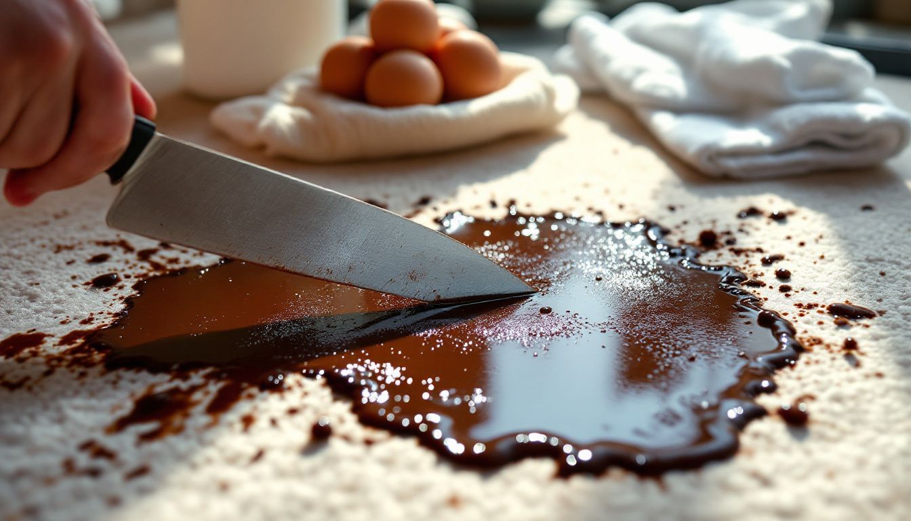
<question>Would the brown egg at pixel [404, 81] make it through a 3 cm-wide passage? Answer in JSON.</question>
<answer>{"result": false}</answer>
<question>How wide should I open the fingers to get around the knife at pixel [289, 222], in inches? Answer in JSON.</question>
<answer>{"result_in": 1.6}</answer>
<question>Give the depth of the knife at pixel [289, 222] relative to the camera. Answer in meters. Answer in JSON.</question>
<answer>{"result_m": 0.585}</answer>
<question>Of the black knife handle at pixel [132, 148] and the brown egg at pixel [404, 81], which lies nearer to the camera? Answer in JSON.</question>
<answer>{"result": "black knife handle"}</answer>
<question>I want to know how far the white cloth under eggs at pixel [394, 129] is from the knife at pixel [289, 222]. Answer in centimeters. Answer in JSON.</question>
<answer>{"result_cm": 23.1}</answer>
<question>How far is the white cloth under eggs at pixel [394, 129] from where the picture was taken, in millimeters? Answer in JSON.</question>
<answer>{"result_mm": 803}</answer>
